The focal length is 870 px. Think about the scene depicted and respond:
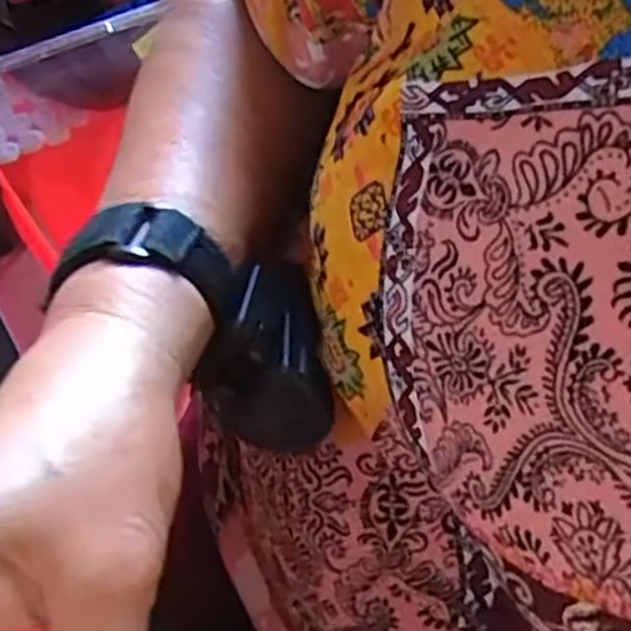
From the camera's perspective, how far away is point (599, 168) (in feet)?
0.633

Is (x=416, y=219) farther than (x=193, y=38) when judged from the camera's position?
No

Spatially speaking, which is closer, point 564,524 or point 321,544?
point 564,524

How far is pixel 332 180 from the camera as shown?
0.254 metres

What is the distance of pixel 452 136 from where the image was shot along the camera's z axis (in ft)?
0.714

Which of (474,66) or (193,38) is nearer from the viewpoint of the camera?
(474,66)

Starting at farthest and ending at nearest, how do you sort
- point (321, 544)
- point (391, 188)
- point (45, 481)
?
1. point (321, 544)
2. point (391, 188)
3. point (45, 481)

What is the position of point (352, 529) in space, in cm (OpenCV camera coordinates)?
(1.2, 6.9, 29.3)

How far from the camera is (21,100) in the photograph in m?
0.676

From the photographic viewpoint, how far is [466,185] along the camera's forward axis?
0.212 metres

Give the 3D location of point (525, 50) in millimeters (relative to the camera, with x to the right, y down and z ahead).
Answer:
(50, -63, 202)

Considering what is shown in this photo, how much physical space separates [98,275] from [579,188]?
0.461 feet

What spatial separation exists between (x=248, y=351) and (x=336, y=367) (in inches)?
1.24

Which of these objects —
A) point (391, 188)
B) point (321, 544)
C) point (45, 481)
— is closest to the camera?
point (45, 481)

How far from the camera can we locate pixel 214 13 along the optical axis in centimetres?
33.2

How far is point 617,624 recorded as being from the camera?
0.215 m

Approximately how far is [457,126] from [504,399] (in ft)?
0.227

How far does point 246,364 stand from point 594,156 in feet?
0.428

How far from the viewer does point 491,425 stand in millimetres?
224

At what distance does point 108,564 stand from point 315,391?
0.091 meters

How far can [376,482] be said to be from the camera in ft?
0.954

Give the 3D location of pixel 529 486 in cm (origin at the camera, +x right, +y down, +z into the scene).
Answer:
(5.3, 4.2, 22.2)
